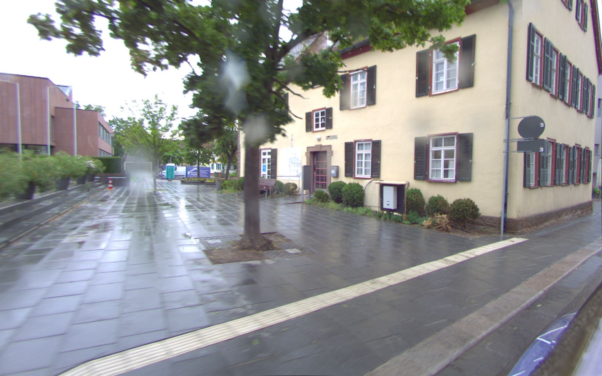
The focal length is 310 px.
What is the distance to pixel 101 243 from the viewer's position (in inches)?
239

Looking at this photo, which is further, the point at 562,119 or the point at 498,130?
the point at 562,119

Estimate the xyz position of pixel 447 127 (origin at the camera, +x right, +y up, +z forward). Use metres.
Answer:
(5.08, 1.84, 10.49)

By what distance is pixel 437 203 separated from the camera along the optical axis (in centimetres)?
980

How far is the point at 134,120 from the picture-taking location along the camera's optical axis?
23918 millimetres

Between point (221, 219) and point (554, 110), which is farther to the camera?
point (554, 110)

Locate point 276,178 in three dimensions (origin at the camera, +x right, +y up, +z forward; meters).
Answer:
(-1.22, 0.35, 18.47)

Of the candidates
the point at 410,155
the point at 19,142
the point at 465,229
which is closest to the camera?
the point at 465,229

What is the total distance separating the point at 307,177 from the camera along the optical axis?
1363 cm

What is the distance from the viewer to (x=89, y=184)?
2020 centimetres

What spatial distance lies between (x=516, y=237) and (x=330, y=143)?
8.48m

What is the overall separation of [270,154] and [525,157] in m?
13.1

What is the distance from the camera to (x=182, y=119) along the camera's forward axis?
5.21m

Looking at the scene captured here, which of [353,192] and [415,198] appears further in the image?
[353,192]

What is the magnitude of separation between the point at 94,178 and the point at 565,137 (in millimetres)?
29551

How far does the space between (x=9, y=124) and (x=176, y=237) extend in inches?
1426

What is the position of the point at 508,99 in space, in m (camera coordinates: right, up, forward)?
(6.21, 2.39, 9.13)

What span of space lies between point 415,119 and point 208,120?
8740 mm

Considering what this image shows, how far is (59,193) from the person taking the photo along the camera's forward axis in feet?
41.7

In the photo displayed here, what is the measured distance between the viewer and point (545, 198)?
10.5m

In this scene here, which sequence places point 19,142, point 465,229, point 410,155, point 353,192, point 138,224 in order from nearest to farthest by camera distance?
point 138,224
point 465,229
point 410,155
point 353,192
point 19,142

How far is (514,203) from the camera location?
29.5 feet

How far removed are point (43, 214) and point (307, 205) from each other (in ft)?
29.3
